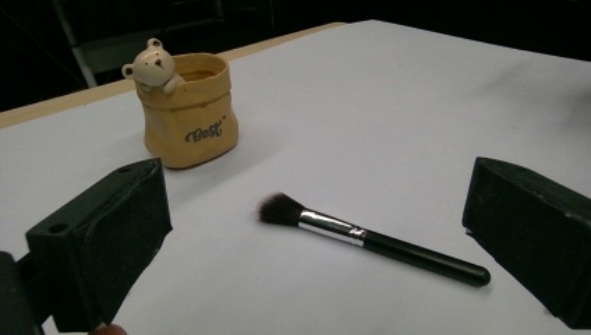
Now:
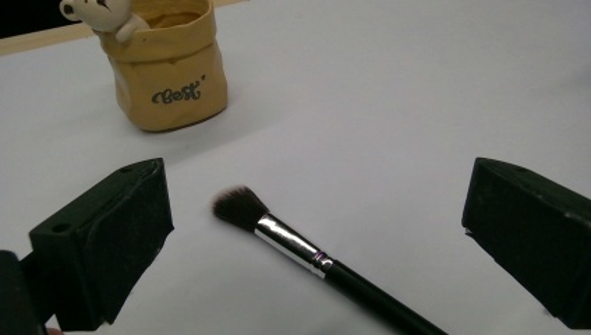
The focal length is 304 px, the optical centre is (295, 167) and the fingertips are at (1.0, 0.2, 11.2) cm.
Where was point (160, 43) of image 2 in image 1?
[196, 92]
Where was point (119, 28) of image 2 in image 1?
[166, 82]
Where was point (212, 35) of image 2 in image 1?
[229, 85]
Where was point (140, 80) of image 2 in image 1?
[177, 123]
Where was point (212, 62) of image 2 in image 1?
[229, 105]
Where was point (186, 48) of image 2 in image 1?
[213, 94]
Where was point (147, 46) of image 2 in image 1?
[186, 95]
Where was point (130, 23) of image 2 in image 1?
[174, 78]
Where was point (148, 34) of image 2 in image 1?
[187, 85]
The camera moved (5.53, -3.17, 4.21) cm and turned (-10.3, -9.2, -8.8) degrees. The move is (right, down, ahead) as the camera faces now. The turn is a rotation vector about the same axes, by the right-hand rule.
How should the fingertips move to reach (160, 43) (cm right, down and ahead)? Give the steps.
In image 1: (196, 92)
Lens distortion: small
Without the rotation = (196, 92) rotated by (10.3, 9.2, 8.8) degrees = (260, 23)
Parallax in x = 260 − 160 = 100 px
Pixels from centre = 260 − 295 = -35 px
Depth = (focal length × move right − pixels from centre × move ahead) ÷ parallax = (304 × 5.53 − (-35) × 4.21) ÷ 100 = (1681.12 − (-147.35)) ÷ 100 = 1828.47 ÷ 100 = 18.3 cm
Right of the camera = (x − centre x) × depth ÷ focal length = (160 − 295) × 18.3 ÷ 304 = -8.1 cm
Down from the camera = (y − centre y) × depth ÷ focal length = (43 − 167) × 18.3 ÷ 304 = -7.5 cm
From the fingertips = (right, down, depth) − fingertips = (-8.1, -7.5, 18.3) − (1.0, 0.2, 11.2) = (-9.1, -7.7, 7.1) cm
If I closed now, would that point be between the fingertips? no
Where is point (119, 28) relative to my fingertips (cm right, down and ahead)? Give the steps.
In image 1: (166, 82)
Lens distortion: small
Without the rotation = (166, 82) rotated by (10.3, 9.2, 8.8) degrees = (232, 10)
Parallax in x = 232 − 119 = 113 px
Pixels from centre = 232 − 295 = -63 px
Depth = (focal length × move right − pixels from centre × move ahead) ÷ parallax = (304 × 5.53 − (-63) × 4.21) ÷ 113 = (1681.12 − (-265.23)) ÷ 113 = 1946.35 ÷ 113 = 17.2 cm
Right of the camera ≈ -10.1 cm
Down from the camera ≈ -8.0 cm
From the fingertips = (right, down, depth) − fingertips = (-10.1, -8.0, 17.2) − (1.0, 0.2, 11.2) = (-11.1, -8.2, 6.0) cm
If I closed now, would that point be between the fingertips? no
